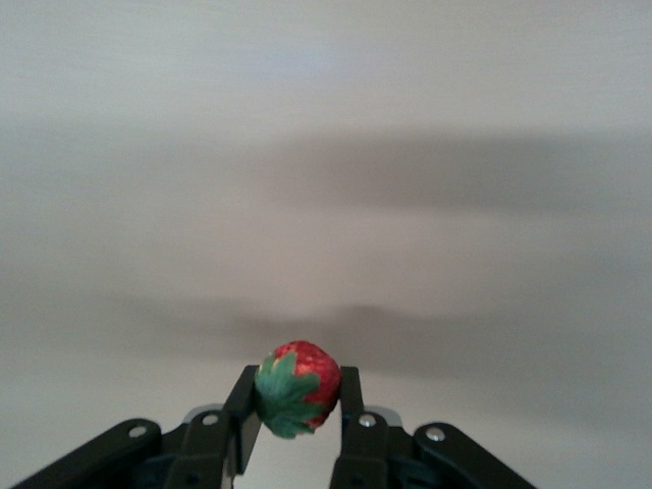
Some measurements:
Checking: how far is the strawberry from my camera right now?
12.9 centimetres

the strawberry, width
3.1 centimetres

